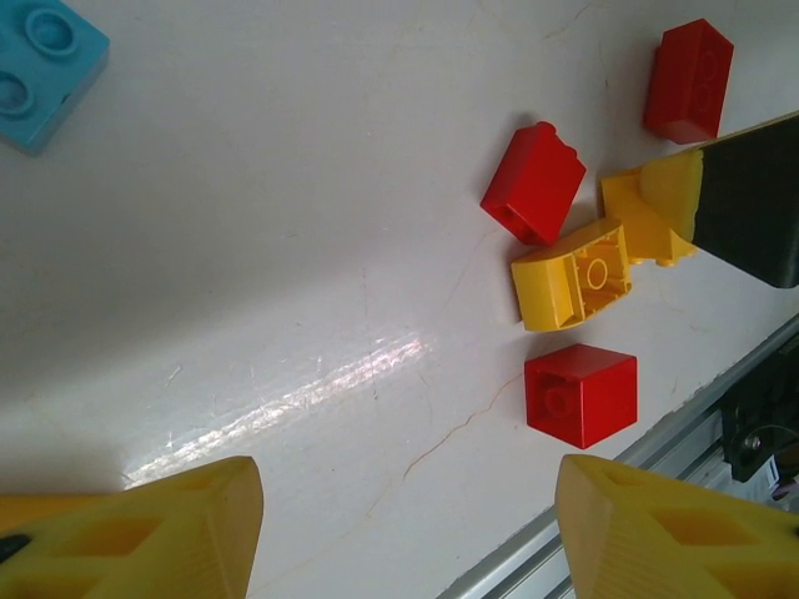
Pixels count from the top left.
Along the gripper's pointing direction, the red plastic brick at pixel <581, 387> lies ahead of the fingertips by 9.5 cm.
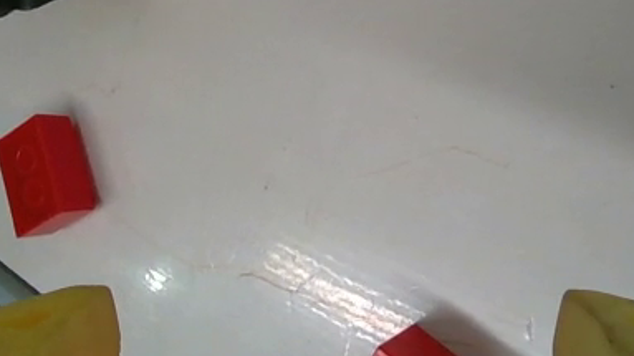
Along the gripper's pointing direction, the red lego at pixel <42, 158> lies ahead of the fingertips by 17.4 cm.
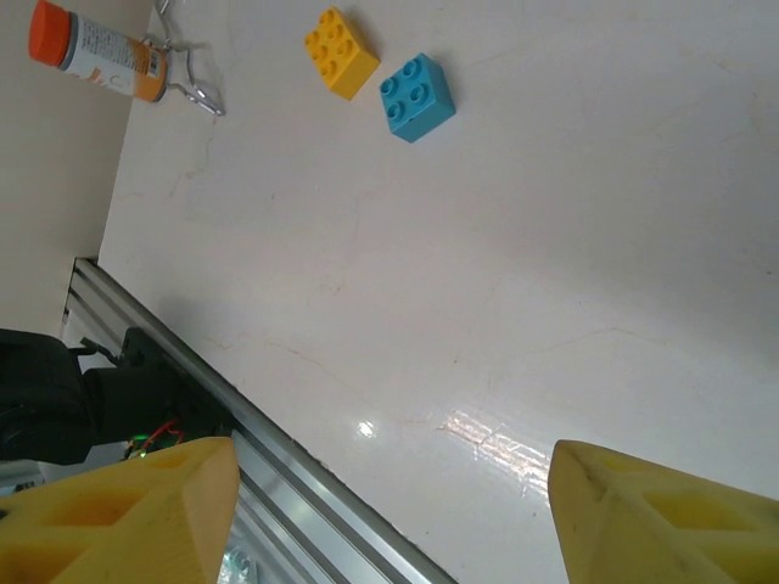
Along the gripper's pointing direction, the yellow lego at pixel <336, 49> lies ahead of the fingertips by 25.9 cm.
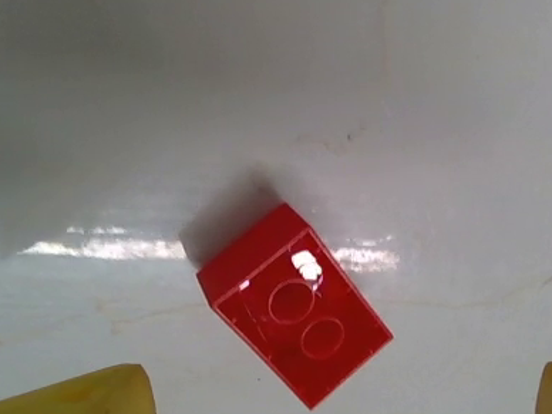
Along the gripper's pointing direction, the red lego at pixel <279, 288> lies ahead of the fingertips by 4.6 cm.
